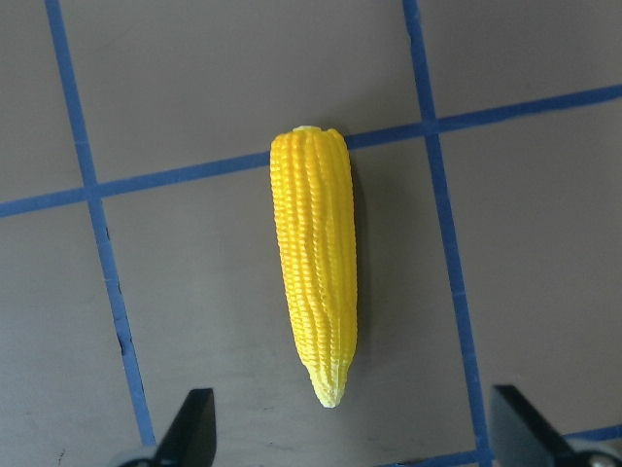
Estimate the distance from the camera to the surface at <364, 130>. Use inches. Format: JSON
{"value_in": 12.2}
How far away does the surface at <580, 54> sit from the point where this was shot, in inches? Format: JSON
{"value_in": 11.8}
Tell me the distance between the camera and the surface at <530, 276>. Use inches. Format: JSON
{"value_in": 12.4}
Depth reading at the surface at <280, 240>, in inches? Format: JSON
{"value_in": 11.2}
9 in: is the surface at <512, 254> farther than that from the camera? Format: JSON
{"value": true}
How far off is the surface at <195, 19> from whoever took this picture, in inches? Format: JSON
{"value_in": 11.9}
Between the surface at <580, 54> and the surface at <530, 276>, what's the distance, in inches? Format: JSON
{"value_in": 6.0}
